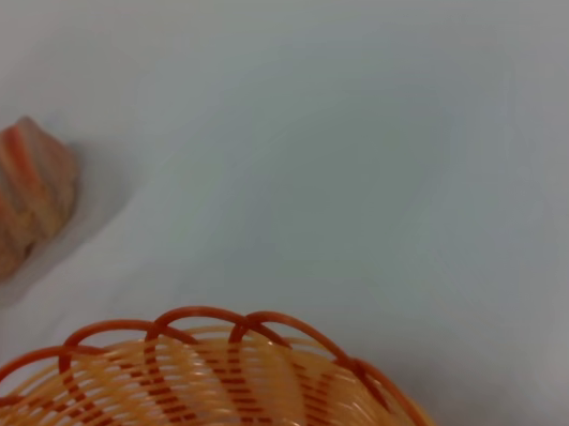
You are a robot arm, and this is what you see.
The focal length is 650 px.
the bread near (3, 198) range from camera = 286 millimetres
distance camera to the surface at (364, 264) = 255 millimetres
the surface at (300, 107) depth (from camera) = 308 millimetres
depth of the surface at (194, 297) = 271 millimetres
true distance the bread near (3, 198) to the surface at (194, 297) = 94 millimetres
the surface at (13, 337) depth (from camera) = 289 millimetres
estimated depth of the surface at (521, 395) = 212 millimetres
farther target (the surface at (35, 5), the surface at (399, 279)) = the surface at (35, 5)
